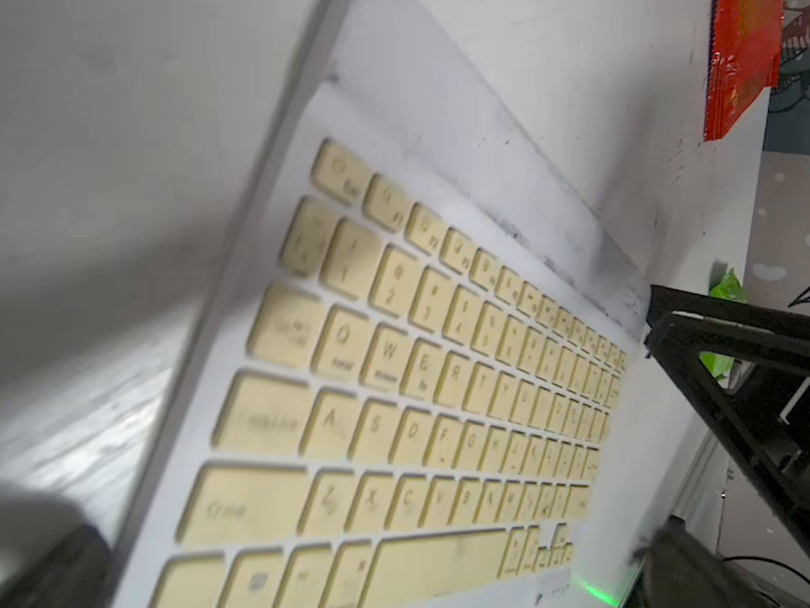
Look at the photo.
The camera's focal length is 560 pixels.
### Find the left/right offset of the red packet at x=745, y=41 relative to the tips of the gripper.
To line the gripper up with the red packet at x=745, y=41, it needs to move 8.2 in right.

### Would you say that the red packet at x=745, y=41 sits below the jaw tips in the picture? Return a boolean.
False.

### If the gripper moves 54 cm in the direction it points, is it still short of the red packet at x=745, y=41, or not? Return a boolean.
false

